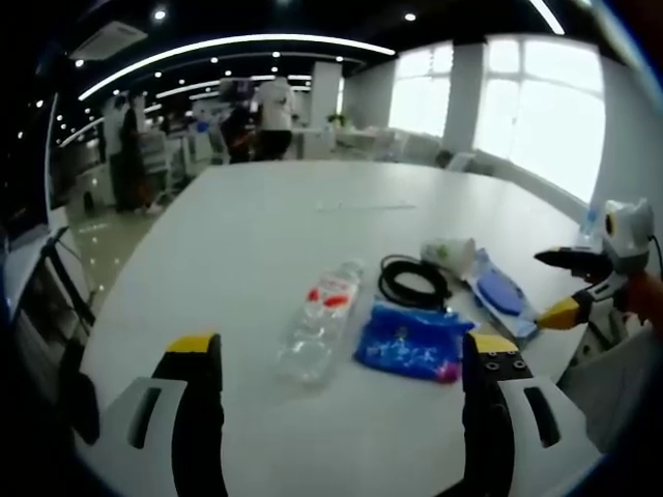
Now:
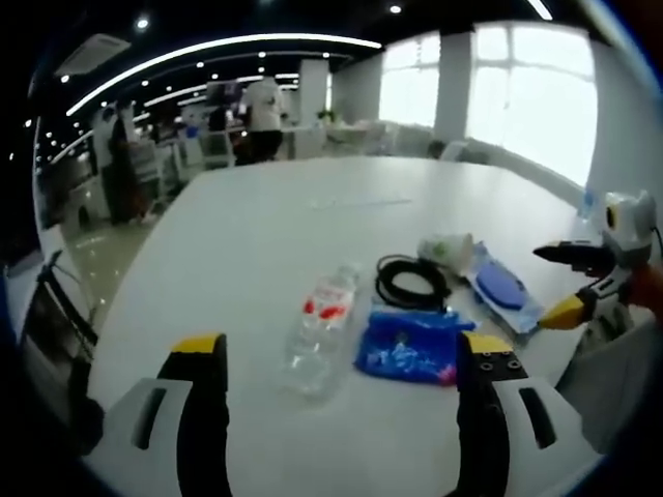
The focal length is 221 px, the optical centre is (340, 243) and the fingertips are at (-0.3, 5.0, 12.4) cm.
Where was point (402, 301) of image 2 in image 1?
[403, 299]
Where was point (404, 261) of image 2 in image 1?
[407, 261]
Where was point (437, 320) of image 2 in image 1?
[437, 318]
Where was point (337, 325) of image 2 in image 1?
[340, 314]
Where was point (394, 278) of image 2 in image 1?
[396, 276]
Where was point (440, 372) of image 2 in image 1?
[438, 368]
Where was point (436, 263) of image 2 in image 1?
[438, 265]
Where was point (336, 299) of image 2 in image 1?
[341, 289]
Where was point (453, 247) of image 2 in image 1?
[455, 251]
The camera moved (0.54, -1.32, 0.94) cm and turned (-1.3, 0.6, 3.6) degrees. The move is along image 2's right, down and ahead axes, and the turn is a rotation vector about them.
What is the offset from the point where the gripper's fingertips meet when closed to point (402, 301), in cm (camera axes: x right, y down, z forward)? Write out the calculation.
Match in image 1: (403, 299)
Lens distortion: too large to triangulate
Depth ≈ 27.9 cm
Right of the camera ≈ 8.2 cm
Down from the camera ≈ 7.8 cm
Offset = (right, down, depth) - fingertips = (8.2, 7.8, 27.9) - (-0.3, 5.0, 12.4) = (8.5, 2.8, 15.5) cm
Would closing now pinch that exact spot? no
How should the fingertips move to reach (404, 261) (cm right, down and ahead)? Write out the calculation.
Match in image 1: (407, 261)
Lens distortion: small
Without the rotation = (407, 261) rotated by (1.3, -0.6, -3.6) degrees = (405, 252)
Parallax in y = 252 - 261 = -9 px, too small to triangulate
Depth ≈ 35.2 cm
Right of the camera ≈ 10.5 cm
Down from the camera ≈ 3.0 cm
Offset = (right, down, depth) - fingertips = (10.5, 3.0, 35.2) - (-0.3, 5.0, 12.4) = (10.8, -2.0, 22.8) cm
Would closing now pinch that exact spot? no
